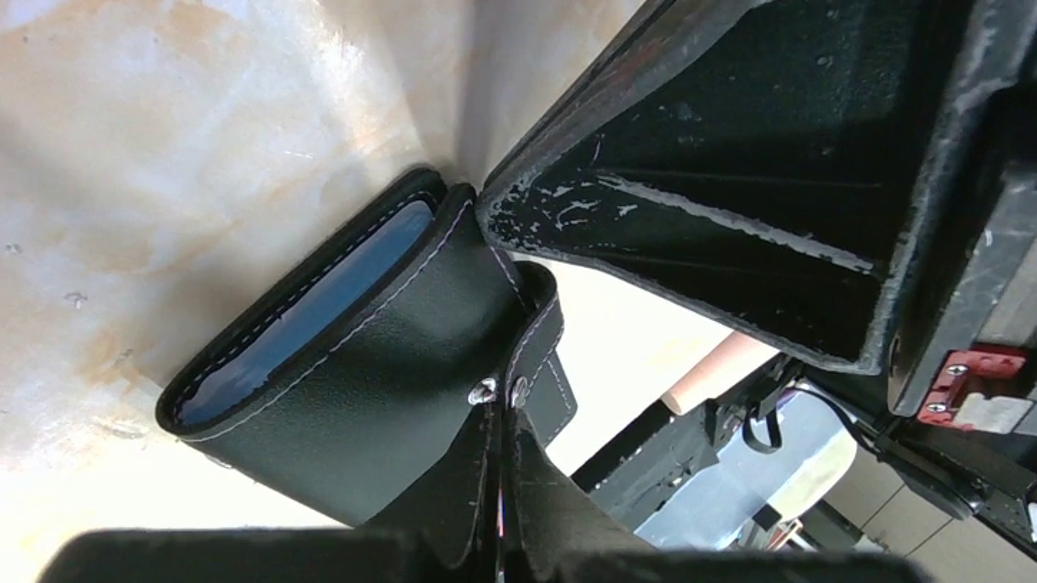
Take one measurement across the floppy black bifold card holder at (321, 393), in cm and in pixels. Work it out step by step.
True size ≈ 7.8 cm
Edges: (269, 486), (524, 265)
Apparent size = sqrt((524 - 269)^2 + (486 - 265)^2) = 337 px
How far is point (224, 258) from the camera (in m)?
0.112
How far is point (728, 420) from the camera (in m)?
0.377
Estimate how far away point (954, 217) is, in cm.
6.9
